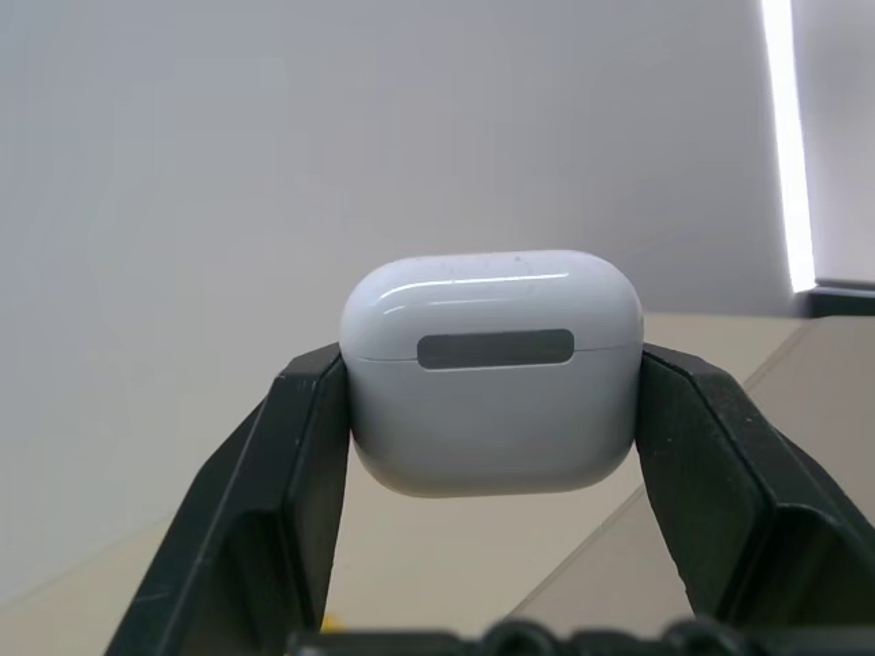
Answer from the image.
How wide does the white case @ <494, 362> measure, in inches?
1.8 inches.
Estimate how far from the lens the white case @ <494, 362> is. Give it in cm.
8.5 centimeters.
